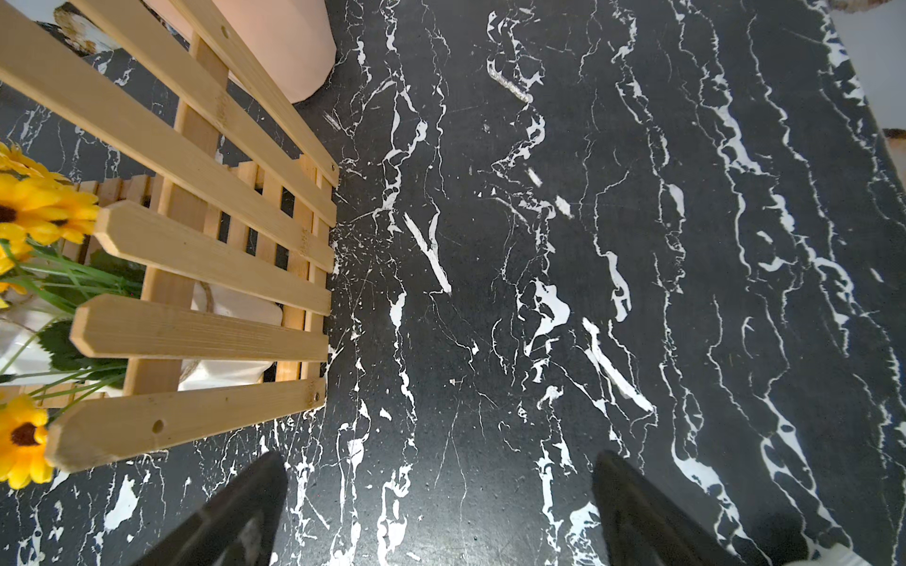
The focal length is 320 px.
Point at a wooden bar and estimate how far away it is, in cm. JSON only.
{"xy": [121, 327], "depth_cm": 12.1}
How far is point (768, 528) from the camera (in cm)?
20.2
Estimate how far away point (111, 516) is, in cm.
27.5
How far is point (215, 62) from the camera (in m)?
0.18
